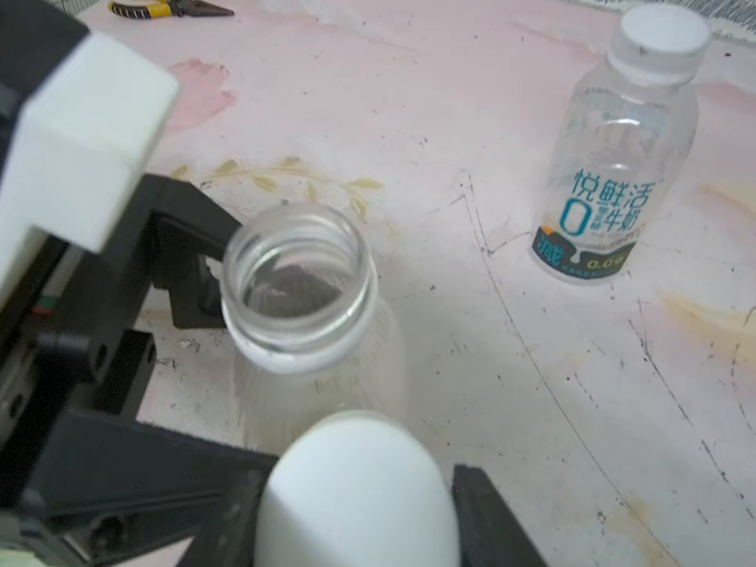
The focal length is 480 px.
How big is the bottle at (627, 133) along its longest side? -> 15.9 cm
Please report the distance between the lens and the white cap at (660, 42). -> 21.9 cm
